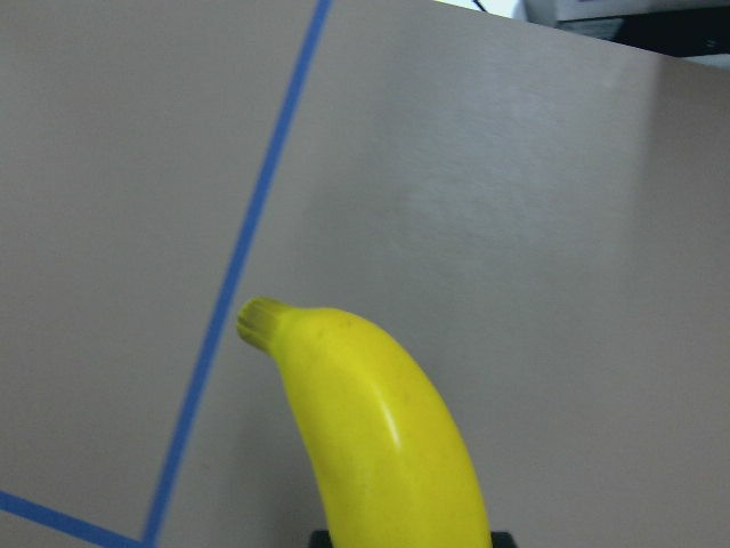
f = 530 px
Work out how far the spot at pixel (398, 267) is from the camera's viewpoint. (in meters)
Approximately 0.339 m.
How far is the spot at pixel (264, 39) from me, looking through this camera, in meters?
Approximately 0.374 m.
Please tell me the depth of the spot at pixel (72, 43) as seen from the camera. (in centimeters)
Approximately 38.1 cm.
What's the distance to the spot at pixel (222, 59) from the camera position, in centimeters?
Approximately 37.3 cm.
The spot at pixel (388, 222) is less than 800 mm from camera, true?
Yes.
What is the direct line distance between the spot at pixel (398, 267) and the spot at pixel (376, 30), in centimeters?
Approximately 17.2 cm.
